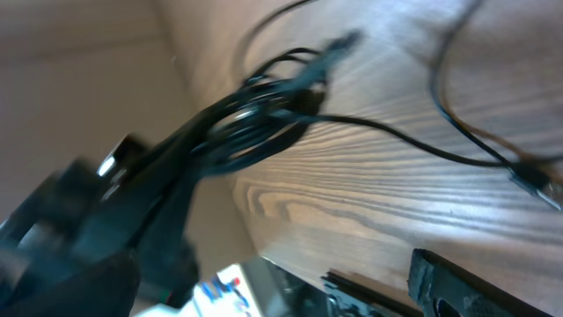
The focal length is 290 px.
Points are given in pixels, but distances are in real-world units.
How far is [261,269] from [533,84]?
83.02 inches

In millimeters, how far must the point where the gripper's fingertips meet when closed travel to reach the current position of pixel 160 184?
83

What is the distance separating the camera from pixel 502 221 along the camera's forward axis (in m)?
0.200

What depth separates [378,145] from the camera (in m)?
0.273

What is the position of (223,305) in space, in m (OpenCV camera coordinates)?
(-0.387, 1.040, 2.006)

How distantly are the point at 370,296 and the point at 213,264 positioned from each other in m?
0.521

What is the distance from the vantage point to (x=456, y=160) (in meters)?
0.212

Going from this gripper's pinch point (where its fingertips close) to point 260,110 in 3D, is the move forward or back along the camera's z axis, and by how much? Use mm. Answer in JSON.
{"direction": "forward", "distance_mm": 52}

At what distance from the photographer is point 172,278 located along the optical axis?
15.6cm

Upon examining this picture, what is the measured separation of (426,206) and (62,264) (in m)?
0.263

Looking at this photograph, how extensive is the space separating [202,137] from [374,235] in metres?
0.256

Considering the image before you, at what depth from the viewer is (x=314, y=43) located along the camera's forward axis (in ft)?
0.967

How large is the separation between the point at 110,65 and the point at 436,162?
786 mm

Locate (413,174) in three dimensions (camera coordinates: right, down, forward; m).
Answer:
(0.119, 0.015, 0.251)

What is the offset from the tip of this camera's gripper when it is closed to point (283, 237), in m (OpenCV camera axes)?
(0.011, 0.130, 0.499)

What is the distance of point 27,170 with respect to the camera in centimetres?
64.8

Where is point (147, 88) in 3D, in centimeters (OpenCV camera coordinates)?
(-34.9, -18.5, 75.6)

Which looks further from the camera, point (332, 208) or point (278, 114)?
point (332, 208)

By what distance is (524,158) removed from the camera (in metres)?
0.175

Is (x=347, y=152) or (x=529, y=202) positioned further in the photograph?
(x=347, y=152)

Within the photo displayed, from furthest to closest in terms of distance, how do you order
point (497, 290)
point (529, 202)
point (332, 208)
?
point (332, 208) > point (529, 202) > point (497, 290)

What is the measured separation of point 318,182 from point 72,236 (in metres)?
0.297

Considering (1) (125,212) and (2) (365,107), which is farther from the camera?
(2) (365,107)

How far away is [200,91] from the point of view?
2.287 feet

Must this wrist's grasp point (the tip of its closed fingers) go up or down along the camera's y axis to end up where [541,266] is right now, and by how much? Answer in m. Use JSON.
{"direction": "down", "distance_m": 0.038}

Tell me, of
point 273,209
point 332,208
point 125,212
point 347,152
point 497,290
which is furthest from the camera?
point 273,209

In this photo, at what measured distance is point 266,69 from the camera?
0.395 m
